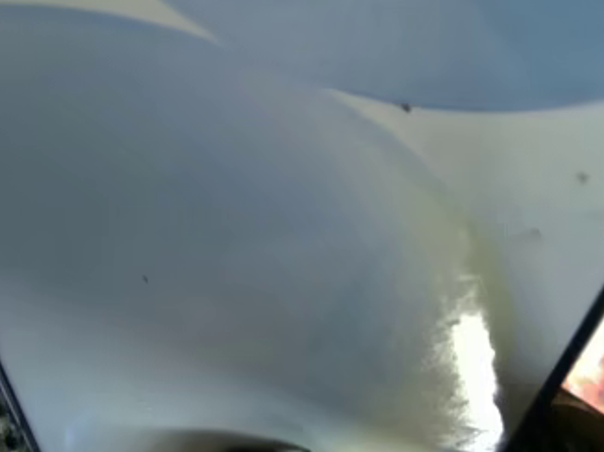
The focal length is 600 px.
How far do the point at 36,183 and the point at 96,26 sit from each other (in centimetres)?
2.0

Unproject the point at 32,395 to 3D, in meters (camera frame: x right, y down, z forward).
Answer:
(-0.037, 0.023, 0.082)

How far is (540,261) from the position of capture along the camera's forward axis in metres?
0.068

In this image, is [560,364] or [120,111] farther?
[560,364]

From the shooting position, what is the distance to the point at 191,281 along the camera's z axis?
0.071 metres

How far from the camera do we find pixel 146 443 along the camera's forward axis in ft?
0.294

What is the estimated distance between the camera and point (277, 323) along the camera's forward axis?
7.5cm

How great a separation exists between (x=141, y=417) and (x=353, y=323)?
1.36 inches

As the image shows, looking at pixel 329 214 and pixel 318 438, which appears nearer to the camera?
pixel 329 214

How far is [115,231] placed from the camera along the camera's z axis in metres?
0.066

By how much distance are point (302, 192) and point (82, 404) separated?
1.83 inches

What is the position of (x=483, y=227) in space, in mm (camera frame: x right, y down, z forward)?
(19, 0, 65)

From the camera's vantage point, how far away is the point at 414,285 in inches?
2.78

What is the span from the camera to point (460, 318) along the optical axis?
74mm

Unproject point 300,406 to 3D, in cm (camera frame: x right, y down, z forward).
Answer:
(0.0, 2.5, 8.5)

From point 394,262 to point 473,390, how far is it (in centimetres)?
2.5

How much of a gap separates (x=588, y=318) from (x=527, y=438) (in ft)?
0.076

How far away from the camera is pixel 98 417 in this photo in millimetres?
86

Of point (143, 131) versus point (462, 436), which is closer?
point (143, 131)

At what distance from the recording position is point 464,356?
0.077 metres
